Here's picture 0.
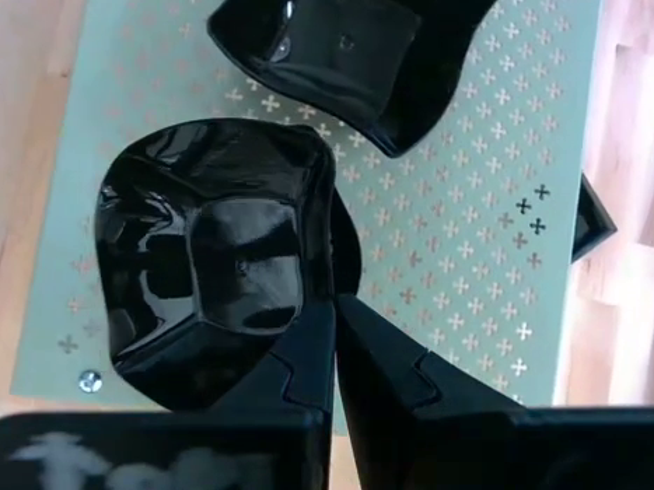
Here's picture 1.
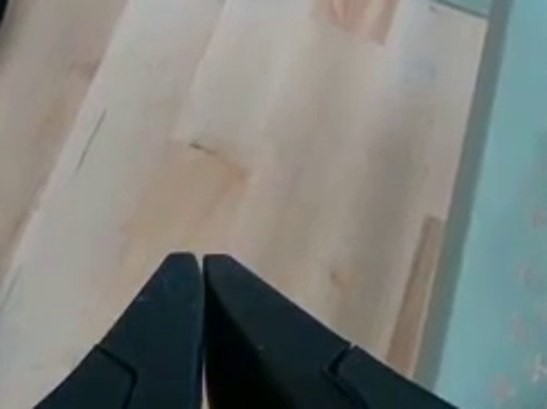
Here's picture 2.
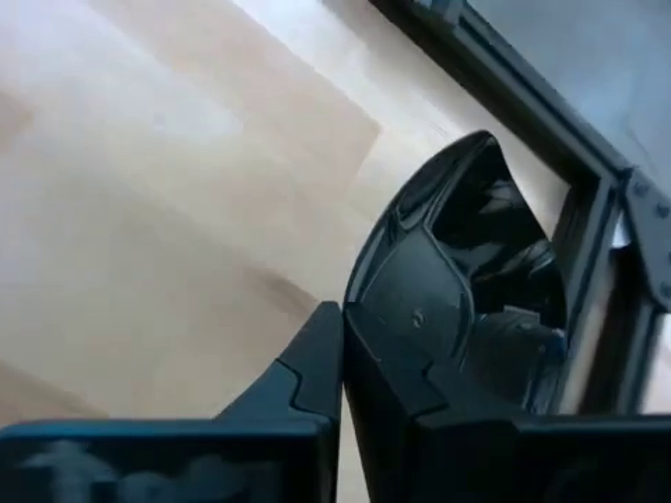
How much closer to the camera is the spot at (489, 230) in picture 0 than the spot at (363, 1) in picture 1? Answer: 19.2 cm
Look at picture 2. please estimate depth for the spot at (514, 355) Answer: around 13.9 cm
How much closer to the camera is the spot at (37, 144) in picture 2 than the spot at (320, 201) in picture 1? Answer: 21.6 cm
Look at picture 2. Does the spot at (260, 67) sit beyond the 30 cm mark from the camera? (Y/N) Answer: N
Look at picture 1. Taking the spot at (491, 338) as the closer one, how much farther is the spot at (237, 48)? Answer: around 17.2 cm
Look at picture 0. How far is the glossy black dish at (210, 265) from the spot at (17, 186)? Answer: around 25.8 cm
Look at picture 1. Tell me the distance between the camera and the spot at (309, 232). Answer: around 36.1 cm
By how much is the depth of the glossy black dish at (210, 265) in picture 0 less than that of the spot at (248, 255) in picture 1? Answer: 21.4 cm
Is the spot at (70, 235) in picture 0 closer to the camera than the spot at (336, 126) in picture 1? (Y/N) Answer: Y
